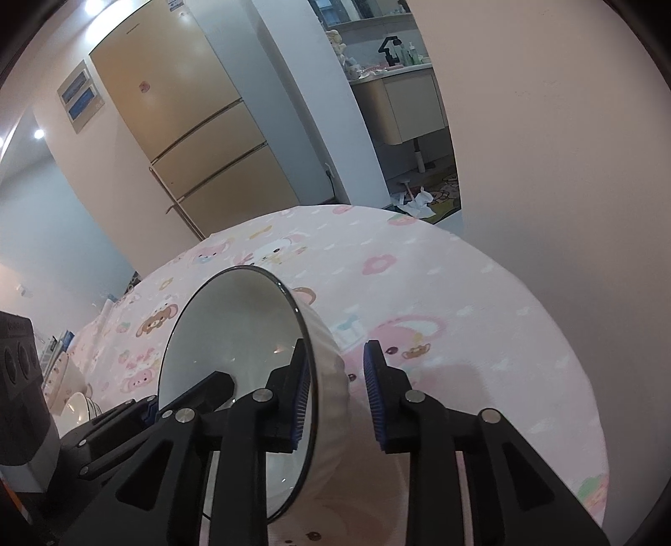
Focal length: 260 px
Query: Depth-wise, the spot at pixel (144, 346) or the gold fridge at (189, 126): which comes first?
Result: the spot at pixel (144, 346)
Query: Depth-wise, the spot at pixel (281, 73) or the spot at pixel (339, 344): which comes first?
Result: the spot at pixel (339, 344)
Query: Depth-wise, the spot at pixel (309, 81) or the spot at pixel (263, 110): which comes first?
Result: the spot at pixel (309, 81)
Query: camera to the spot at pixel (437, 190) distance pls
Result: 1.522 metres
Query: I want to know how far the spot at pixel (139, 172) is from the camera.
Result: 1.230 metres
